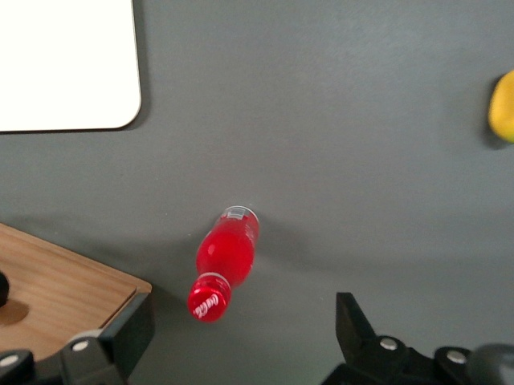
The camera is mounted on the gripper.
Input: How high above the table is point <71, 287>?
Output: 3.0 inches
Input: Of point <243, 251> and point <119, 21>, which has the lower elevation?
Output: Point <119, 21>
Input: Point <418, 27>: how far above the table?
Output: 0.0 inches
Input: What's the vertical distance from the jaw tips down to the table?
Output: 9.1 inches
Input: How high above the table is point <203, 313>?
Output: 7.2 inches
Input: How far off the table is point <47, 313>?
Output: 4.6 inches
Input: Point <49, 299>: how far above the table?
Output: 3.9 inches
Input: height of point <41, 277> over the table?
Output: 2.9 inches
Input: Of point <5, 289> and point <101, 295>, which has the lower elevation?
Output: Point <101, 295>
